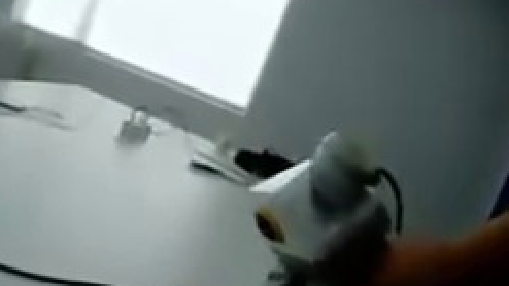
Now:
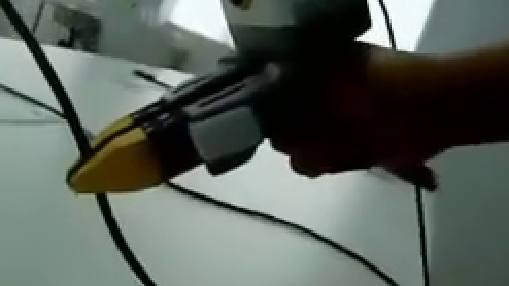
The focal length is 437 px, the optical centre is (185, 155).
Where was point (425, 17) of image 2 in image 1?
[283, 8]
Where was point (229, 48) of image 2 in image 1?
[82, 46]
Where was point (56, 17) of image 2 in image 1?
out of view
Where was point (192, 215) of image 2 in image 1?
out of view
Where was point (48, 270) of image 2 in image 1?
out of view
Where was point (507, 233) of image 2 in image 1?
hidden
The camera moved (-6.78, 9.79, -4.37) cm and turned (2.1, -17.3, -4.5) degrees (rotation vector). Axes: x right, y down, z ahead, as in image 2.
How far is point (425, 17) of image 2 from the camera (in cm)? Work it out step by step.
In image 1: (283, 8)
Lens distortion: too large to triangulate
Depth by eye ≈ 212.7 cm
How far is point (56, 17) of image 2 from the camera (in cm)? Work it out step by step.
In image 1: out of view, so can't triangulate
Depth by eye ≈ 320.8 cm
